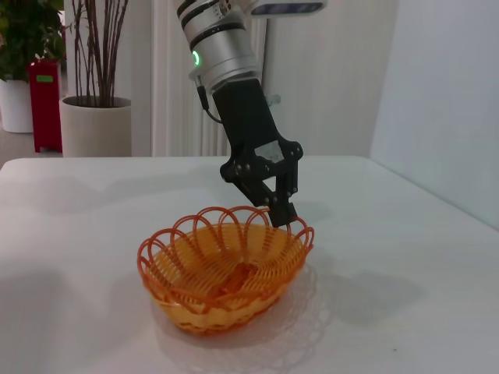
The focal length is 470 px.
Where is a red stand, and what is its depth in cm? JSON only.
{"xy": [45, 87], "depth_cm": 271.9}
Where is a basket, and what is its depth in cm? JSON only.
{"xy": [219, 274], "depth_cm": 39.0}
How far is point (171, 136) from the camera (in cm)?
169.3
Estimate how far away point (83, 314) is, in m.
0.340
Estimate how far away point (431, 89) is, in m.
0.668
